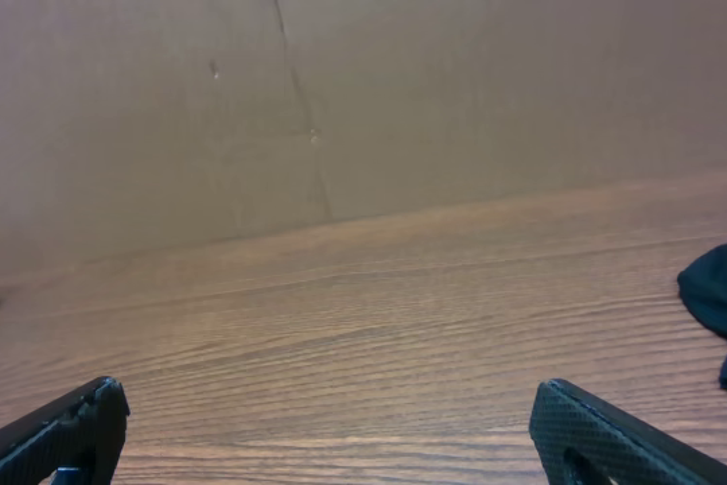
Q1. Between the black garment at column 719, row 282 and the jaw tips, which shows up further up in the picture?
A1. The black garment at column 719, row 282 is further up in the picture.

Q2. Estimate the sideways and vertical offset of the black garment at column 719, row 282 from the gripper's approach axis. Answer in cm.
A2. Move 31 centimetres right and 10 centimetres down.

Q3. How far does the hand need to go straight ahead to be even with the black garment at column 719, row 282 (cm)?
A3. Estimated 23 centimetres.

